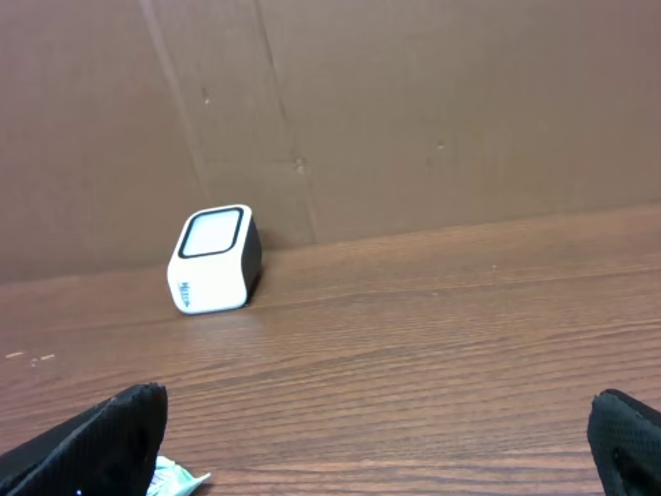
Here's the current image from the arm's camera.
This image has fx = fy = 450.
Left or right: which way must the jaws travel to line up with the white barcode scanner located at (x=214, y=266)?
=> Left, I think.
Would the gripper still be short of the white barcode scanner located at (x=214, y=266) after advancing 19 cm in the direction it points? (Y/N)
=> Y
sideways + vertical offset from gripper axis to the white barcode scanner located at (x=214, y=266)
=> Move the gripper 18.7 cm to the left and 15.9 cm down.
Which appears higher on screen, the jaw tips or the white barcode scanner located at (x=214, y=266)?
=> The white barcode scanner located at (x=214, y=266) is higher in the picture.
